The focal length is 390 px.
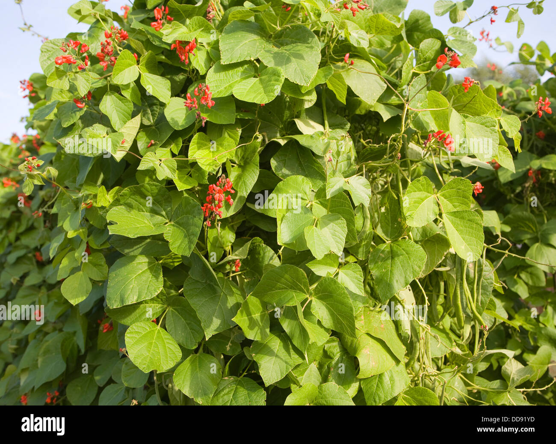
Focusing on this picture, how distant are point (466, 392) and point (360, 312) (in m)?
0.51

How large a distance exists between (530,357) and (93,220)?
5.55ft

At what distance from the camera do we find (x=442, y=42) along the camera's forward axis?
1153 mm

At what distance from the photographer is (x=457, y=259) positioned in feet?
3.60

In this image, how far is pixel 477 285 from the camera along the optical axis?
1123 millimetres

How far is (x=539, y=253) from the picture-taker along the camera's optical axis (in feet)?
5.30

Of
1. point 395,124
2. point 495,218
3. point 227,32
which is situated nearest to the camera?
point 227,32

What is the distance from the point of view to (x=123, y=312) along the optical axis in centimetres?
97

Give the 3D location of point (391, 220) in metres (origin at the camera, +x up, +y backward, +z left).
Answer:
(0.00, -1.00, -0.29)

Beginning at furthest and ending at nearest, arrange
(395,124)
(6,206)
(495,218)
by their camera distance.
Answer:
(6,206)
(495,218)
(395,124)

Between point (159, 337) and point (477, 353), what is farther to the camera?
point (477, 353)

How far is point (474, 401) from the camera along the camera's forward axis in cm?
126

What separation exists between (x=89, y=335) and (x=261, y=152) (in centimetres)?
111

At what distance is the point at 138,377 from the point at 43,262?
1.66 m

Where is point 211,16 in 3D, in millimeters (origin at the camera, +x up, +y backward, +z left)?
(558, -1045, 180)

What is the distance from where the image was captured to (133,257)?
0.94 metres

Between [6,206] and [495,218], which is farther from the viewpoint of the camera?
[6,206]

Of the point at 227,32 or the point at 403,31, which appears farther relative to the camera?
the point at 403,31

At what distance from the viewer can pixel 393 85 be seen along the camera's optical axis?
113cm

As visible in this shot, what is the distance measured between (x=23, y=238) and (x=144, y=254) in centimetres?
191

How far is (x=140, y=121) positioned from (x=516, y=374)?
1380 mm

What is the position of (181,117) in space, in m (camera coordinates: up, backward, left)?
(0.26, -0.97, 0.24)

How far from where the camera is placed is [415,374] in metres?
1.07
